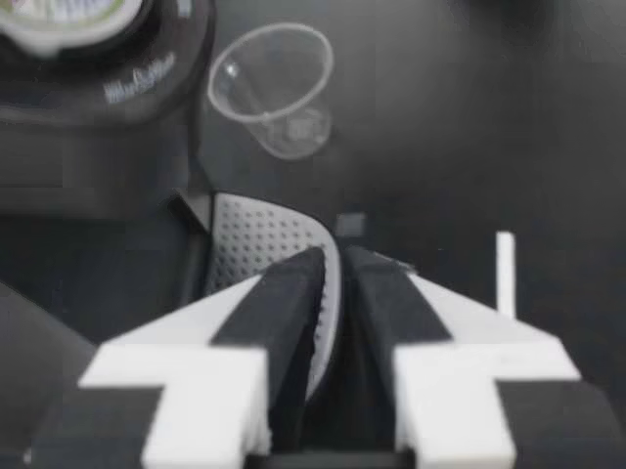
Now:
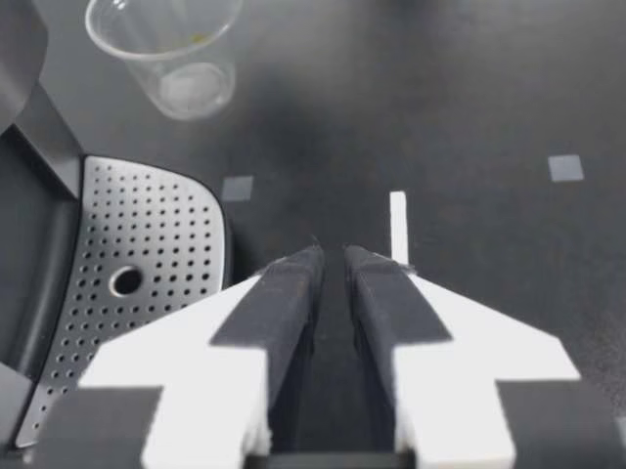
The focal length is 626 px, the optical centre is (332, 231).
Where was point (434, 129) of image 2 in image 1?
[543, 172]
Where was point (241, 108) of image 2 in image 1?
[354, 148]
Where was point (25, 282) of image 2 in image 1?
[164, 308]
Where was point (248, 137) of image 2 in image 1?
[361, 176]
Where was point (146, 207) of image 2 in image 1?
[268, 242]
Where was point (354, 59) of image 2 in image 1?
[464, 101]
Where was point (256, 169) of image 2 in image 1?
[367, 207]
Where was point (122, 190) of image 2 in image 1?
[248, 225]
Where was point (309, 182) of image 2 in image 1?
[419, 221]
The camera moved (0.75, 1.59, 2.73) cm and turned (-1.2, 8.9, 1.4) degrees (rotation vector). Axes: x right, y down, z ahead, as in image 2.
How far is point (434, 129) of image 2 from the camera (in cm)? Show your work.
Same point in image 1: (543, 172)
Lens distortion: small
Without the rotation = (543, 172) rotated by (1.2, -8.9, -1.4) degrees = (438, 157)
Parallax in y = 157 − 129 = 28 px
Pixels from centre = 157 − 231 = -74 px
Depth = (focal length × move down − pixels from centre × move ahead) ÷ parallax = (626 × 1.59 − (-74) × 2.73) ÷ 28 = (995.34 − (-202.02)) ÷ 28 = 1197.36 ÷ 28 = 42.8 cm
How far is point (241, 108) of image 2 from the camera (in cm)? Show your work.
Same point in image 1: (354, 148)
Lens distortion: small
Without the rotation = (354, 148) rotated by (1.2, -8.9, -1.4) degrees = (254, 135)
Parallax in y = 135 − 108 = 27 px
Pixels from centre = 135 − 231 = -96 px
Depth = (focal length × move down − pixels from centre × move ahead) ÷ parallax = (626 × 1.59 − (-96) × 2.73) ÷ 27 = (995.34 − (-262.08)) ÷ 27 = 1257.42 ÷ 27 = 46.6 cm
